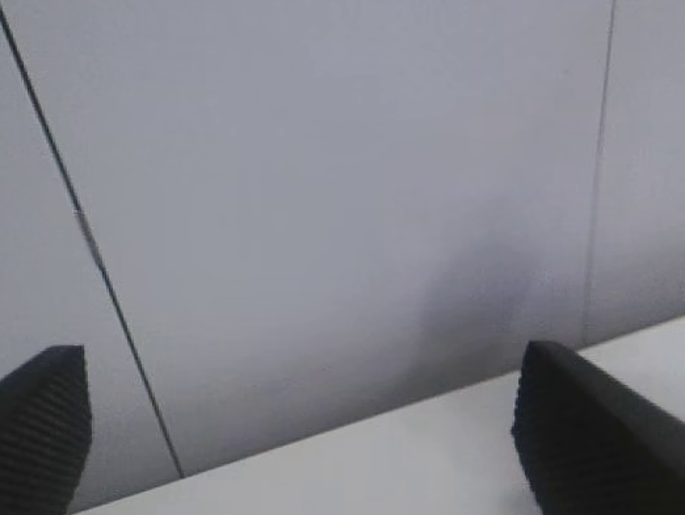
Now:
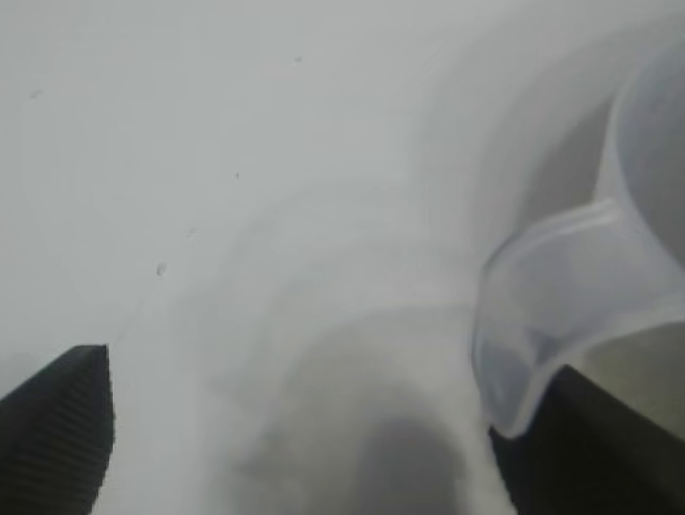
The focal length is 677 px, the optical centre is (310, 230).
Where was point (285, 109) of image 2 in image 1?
out of view
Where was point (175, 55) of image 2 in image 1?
out of view
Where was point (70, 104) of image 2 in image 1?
out of view
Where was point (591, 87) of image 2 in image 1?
out of view
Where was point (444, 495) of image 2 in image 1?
out of view
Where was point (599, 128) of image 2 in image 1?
out of view
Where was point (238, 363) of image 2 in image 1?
out of view
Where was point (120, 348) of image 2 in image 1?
out of view
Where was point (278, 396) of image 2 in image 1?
out of view
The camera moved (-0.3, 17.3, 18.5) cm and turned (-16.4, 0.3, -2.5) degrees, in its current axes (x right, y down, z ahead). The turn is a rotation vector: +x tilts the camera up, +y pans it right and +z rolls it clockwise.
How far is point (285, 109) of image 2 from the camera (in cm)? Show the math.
In image 1: out of view, so can't triangulate
Depth ≈ 24.0 cm
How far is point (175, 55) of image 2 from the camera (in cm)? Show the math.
In image 1: out of view, so can't triangulate
Depth ≈ 27.0 cm
